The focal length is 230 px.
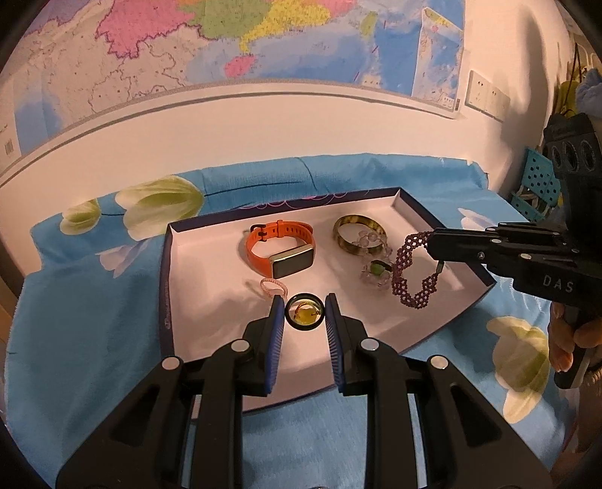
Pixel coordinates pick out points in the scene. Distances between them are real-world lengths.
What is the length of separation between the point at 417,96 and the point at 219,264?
0.401 metres

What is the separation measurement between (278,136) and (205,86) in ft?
0.393

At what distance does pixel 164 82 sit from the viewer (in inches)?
7.17

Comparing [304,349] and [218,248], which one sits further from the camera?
[218,248]

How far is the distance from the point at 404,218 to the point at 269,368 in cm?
28.0

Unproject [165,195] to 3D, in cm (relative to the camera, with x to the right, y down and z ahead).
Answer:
(-17.6, -6.0, 25.4)

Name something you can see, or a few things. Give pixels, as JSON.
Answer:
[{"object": "purple beaded bracelet", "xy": [412, 271]}, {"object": "orange watch", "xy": [280, 250]}, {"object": "green bangle", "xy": [359, 235]}, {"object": "pink ring", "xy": [273, 288]}, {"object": "blue crate", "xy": [538, 188]}, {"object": "black ring", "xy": [304, 317]}]

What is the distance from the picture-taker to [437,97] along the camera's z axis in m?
0.315

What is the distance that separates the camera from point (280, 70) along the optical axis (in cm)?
22.6

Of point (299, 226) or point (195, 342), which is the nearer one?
point (195, 342)

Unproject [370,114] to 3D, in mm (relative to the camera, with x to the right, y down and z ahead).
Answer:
(103, -196, 307)

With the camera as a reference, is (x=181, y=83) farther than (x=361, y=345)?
Yes

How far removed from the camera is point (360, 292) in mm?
202

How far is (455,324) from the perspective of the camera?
0.583 feet

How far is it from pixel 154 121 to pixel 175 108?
0.103 ft

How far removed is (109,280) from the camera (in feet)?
0.589

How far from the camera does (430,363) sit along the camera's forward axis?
65 mm

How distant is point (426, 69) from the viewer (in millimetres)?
272
